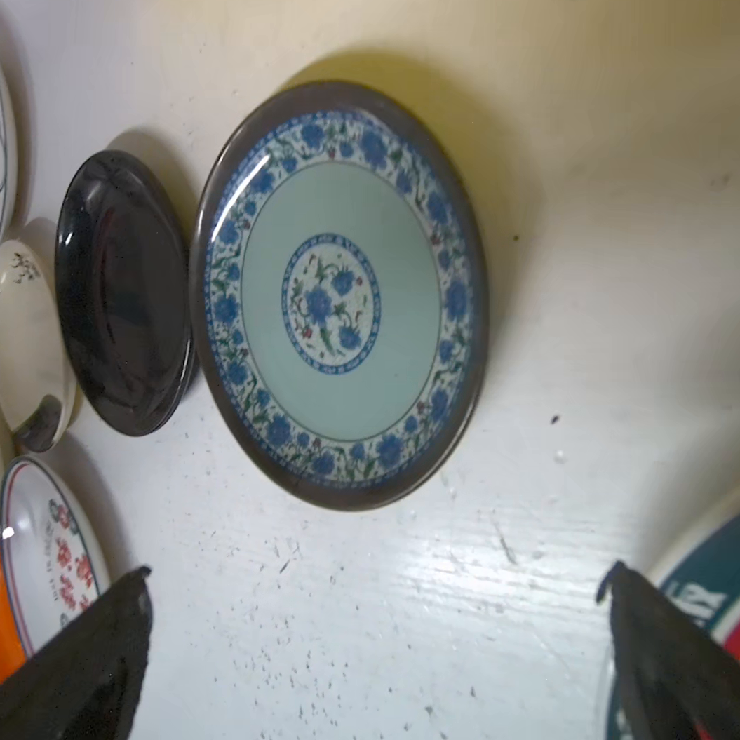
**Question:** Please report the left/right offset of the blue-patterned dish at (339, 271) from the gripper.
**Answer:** Left by 1.5 centimetres.

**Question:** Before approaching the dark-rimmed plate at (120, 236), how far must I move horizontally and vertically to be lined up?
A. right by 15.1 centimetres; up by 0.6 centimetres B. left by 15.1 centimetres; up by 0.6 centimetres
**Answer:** B

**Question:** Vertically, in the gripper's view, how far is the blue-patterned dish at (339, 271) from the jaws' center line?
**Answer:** Up by 2.0 centimetres.

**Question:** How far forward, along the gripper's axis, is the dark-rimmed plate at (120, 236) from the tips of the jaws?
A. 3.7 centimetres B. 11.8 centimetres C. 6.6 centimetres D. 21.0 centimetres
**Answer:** D

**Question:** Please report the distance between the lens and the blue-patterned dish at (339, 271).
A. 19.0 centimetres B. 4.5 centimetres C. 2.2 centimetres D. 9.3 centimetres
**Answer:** A

